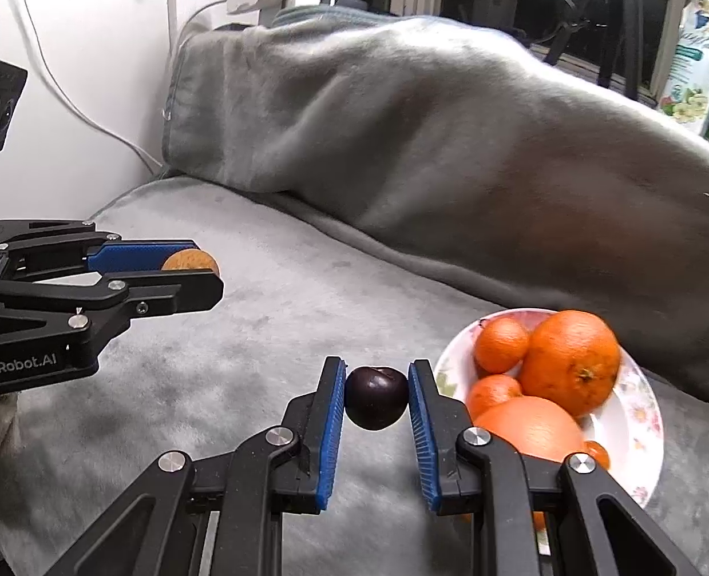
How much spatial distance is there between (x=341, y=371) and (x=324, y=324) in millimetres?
157

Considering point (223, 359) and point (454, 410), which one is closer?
point (454, 410)

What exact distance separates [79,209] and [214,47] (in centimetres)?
27.1

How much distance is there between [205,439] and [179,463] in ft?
0.50

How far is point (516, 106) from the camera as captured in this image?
0.19 metres

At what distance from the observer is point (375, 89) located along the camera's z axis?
0.24m

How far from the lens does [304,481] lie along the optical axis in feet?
0.23

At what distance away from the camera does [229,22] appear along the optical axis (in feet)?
1.25

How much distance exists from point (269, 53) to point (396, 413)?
0.30 metres

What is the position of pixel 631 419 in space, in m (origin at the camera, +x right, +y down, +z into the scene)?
(0.197, 0.097, 0.183)

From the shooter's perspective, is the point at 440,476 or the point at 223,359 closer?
the point at 440,476

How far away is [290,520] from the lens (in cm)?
16.4

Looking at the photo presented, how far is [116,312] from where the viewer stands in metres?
0.10

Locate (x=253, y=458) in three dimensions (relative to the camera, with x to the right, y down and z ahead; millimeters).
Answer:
(-23, 39, 72)

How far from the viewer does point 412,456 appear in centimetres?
19.7

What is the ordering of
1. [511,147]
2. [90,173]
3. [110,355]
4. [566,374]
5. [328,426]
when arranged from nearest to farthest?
[328,426] < [566,374] < [511,147] < [110,355] < [90,173]

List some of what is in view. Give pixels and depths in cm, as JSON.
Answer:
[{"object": "dark plum", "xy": [376, 396], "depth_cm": 11.5}]

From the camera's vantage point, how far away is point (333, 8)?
239mm
